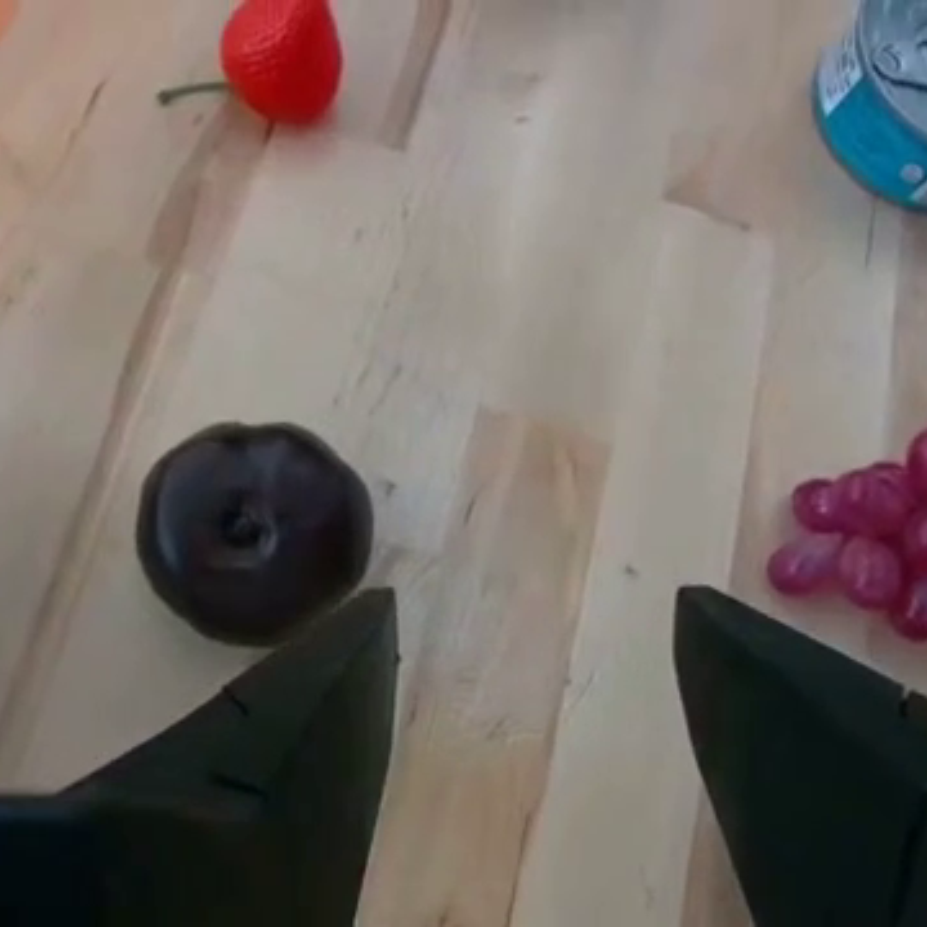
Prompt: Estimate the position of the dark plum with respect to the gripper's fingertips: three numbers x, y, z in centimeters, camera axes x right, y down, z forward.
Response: (-5.8, -0.6, 7.6)

